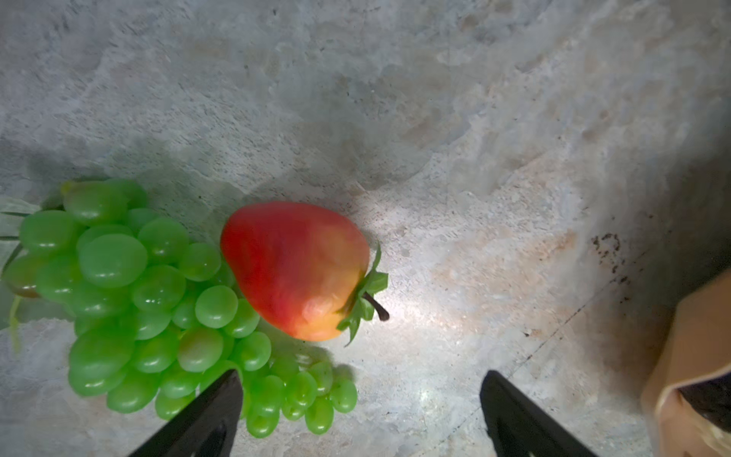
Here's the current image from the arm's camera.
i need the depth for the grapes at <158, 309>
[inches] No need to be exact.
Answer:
Approximately 4 in
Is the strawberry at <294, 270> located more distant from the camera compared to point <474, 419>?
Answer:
No
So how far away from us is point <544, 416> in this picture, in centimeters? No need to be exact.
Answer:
Approximately 7 cm
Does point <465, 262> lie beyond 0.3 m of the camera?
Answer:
No
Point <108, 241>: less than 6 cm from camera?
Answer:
No
